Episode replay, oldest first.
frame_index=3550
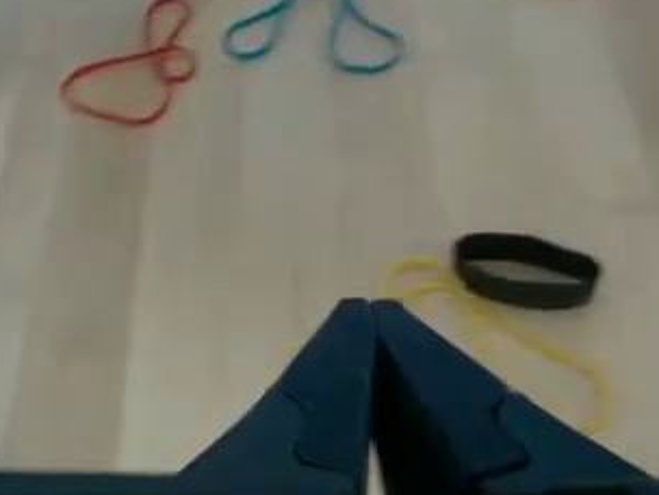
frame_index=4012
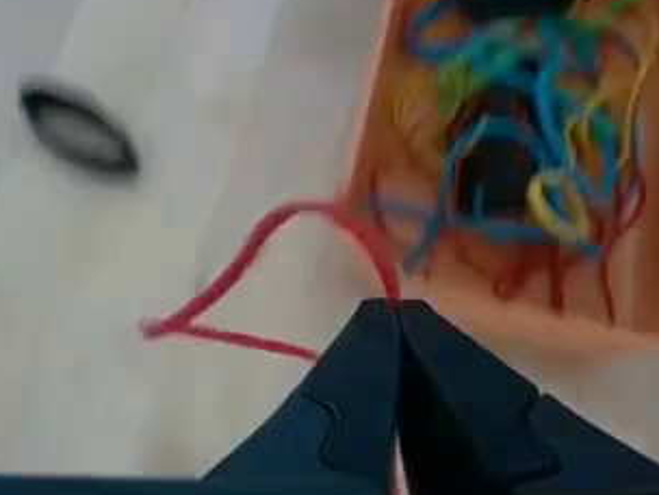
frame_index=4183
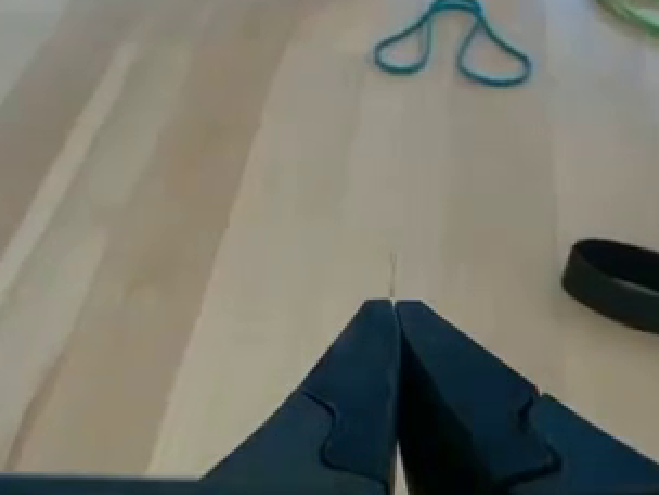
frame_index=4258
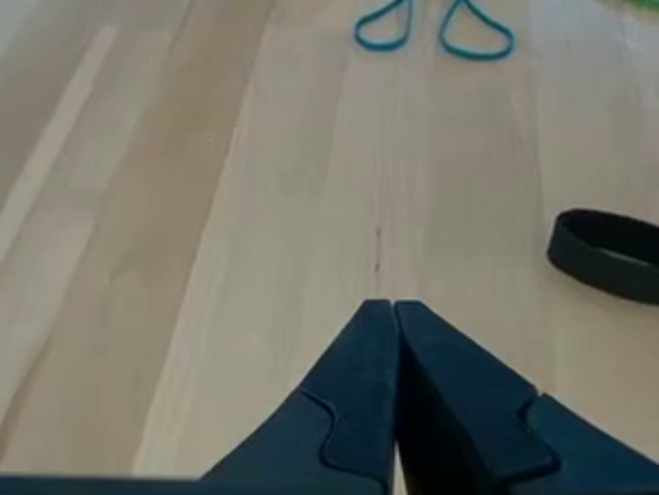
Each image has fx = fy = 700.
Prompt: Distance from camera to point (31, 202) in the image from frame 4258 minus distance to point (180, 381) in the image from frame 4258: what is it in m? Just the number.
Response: 0.052

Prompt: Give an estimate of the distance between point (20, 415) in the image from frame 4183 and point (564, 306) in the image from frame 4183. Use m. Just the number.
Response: 0.208

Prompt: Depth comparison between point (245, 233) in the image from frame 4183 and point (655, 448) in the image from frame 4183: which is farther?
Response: point (245, 233) in the image from frame 4183

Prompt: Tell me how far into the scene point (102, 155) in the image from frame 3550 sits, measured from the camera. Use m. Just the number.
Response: 0.354

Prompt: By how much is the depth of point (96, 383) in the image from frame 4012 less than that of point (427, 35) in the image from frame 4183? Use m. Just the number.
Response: 0.108

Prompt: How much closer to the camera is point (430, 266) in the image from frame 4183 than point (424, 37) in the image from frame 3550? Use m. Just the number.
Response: 0.075

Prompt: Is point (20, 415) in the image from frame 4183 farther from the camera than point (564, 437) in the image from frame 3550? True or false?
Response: true

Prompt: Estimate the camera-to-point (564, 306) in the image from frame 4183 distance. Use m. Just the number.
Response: 0.277

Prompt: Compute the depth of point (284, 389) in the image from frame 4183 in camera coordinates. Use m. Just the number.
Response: 0.258

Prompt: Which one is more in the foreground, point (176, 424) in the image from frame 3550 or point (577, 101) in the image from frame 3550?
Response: point (176, 424) in the image from frame 3550

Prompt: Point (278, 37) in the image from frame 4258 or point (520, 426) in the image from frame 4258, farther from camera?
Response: point (278, 37) in the image from frame 4258

